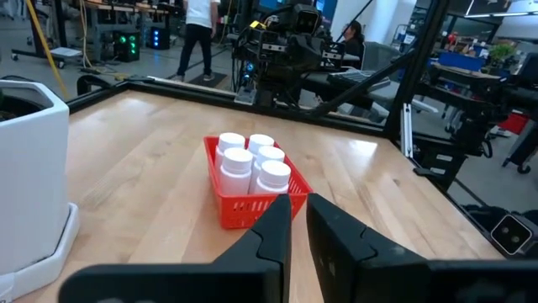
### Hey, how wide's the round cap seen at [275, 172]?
~0.033 m

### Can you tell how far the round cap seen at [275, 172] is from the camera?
~0.317 m

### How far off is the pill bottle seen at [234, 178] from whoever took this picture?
~0.322 m

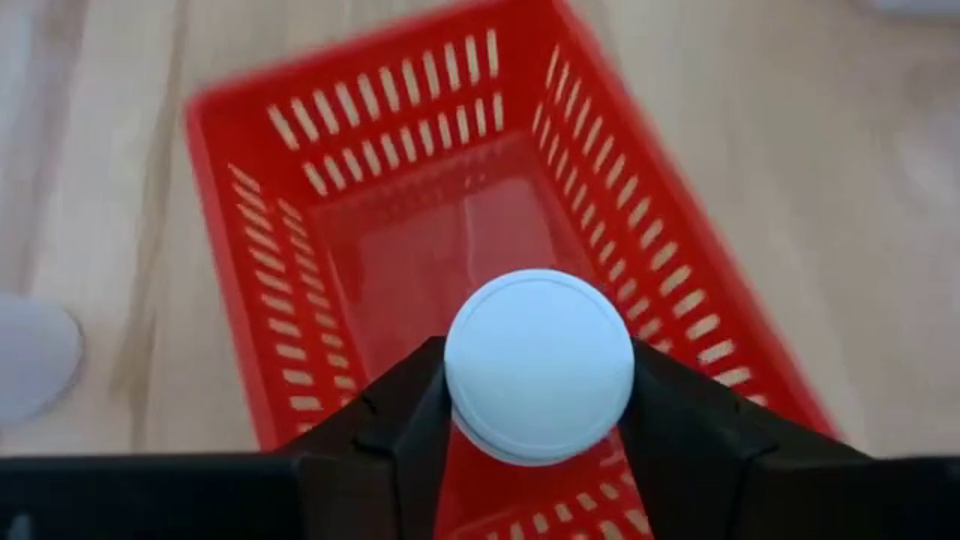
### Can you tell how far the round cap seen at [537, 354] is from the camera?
~0.089 m

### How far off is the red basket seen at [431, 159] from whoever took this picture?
~0.181 m

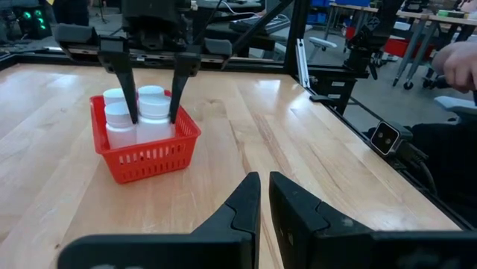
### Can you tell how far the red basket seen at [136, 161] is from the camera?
~0.269 m

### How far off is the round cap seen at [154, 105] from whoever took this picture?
~0.291 m

